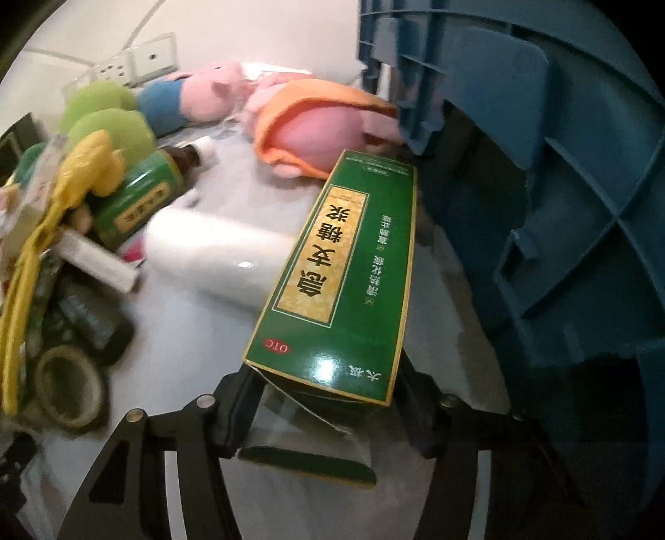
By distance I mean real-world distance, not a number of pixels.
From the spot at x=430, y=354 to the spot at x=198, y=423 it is 136 millimetres.
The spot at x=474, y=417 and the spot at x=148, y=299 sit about 184 millimetres from each other.
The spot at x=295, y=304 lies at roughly 95 millimetres from the camera.
